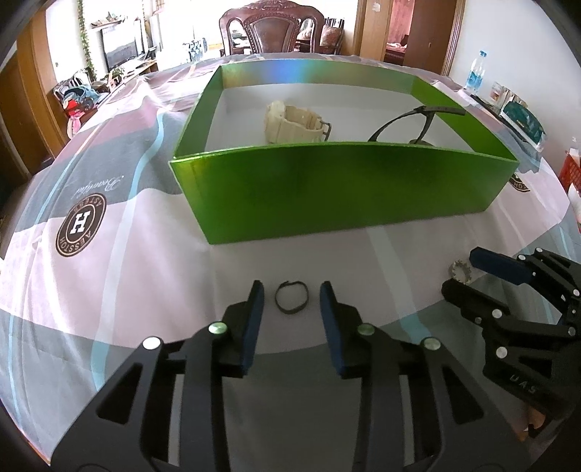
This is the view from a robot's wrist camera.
Report the depth value at the surface at (360, 380).
[A] 3.9 inches
[B] 6.8 inches
A
Report the depth value at the surface at (321, 129).
[A] 3.6 inches
[B] 1.7 inches
[C] 7.6 inches
C
what depth is the surface at (364, 83) at
[A] 5.0 inches
[B] 9.6 inches
B
